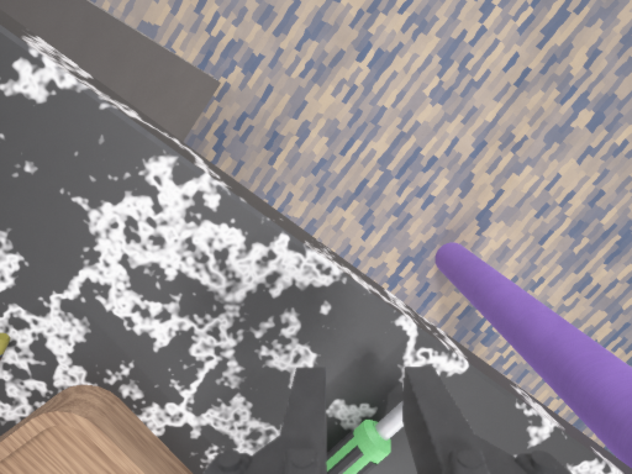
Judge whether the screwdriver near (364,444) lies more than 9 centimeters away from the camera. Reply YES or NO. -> YES.
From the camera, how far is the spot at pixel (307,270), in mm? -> 178 millimeters.
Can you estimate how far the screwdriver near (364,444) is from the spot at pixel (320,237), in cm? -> 88.9 centimeters.
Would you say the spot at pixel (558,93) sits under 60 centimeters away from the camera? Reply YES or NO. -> NO.
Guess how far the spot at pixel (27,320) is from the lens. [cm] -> 18.6 centimeters.
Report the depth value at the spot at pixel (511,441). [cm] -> 19.8 centimeters.
